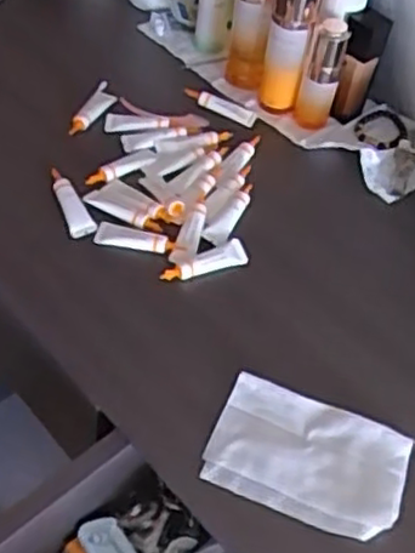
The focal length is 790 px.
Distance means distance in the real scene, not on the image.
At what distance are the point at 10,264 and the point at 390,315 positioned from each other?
1.089 ft

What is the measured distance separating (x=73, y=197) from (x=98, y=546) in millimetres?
300

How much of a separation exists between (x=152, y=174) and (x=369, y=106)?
10.81 inches

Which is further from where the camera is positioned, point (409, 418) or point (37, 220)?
point (37, 220)

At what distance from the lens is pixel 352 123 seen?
0.85 metres

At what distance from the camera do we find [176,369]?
62.8cm

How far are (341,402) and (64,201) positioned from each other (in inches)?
12.09

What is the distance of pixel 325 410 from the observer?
24.44 inches

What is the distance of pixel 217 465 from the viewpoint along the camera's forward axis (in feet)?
1.93

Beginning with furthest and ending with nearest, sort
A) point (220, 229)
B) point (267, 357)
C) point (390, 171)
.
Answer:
point (390, 171), point (220, 229), point (267, 357)

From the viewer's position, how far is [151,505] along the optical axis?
2.200ft

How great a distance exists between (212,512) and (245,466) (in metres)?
0.04

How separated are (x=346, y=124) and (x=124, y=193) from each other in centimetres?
26.5

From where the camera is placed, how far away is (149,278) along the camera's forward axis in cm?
69.3

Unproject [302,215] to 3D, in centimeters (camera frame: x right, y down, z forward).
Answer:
(9.2, -6.0, 76.7)

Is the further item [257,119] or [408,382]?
[257,119]

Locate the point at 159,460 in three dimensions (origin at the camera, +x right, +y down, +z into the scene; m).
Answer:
(-0.036, 0.135, 0.604)

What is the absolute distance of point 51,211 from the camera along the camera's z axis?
0.74 meters

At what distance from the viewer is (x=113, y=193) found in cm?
74.9

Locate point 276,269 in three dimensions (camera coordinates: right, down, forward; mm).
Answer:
(62, -7, 721)

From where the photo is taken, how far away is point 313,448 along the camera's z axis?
60.5 centimetres

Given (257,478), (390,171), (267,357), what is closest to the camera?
(257,478)
